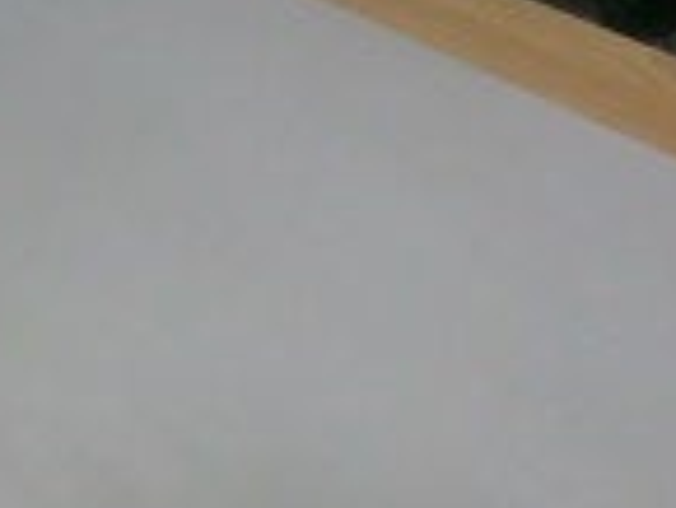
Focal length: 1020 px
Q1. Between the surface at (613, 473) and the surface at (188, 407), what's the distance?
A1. It's about 12.5 centimetres.

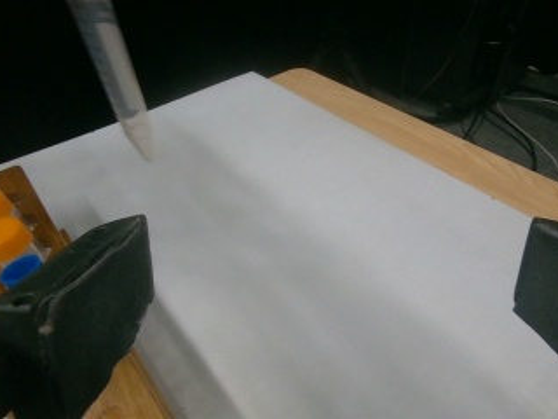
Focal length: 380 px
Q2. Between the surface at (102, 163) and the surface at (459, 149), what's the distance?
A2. It's about 42.0 centimetres.

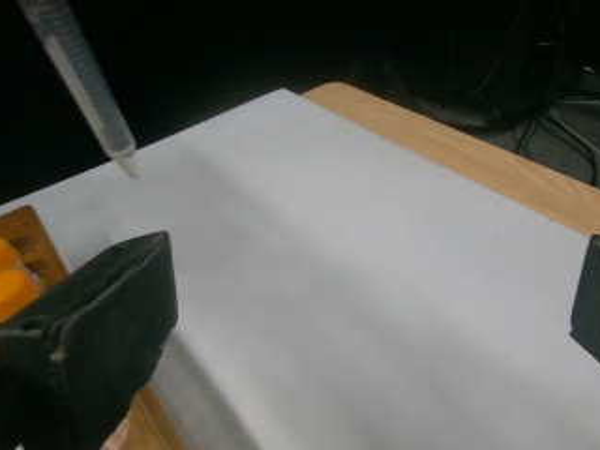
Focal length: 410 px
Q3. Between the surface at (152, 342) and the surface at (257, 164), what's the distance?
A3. It's about 39.1 centimetres.

